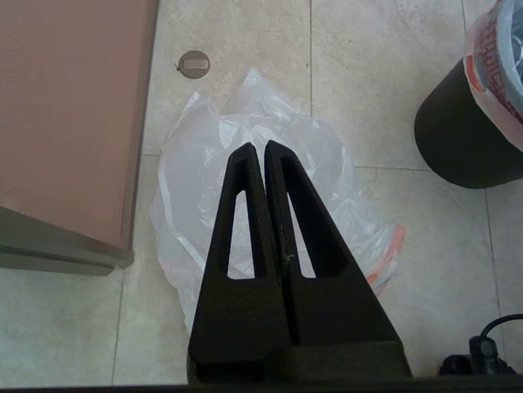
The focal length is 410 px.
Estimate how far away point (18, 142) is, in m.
0.295
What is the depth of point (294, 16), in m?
0.843
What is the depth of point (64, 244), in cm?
35.9
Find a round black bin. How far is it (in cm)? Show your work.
Location: (469, 154)
Endpoints: (429, 96), (508, 181)
Apparent span = √((508 - 429)² + (181 - 96)²) = 116 px
True span ≈ 18.6 cm
Depth = focal length · true span / apparent span = 410 · 18.6 / 116 = 65.7 cm
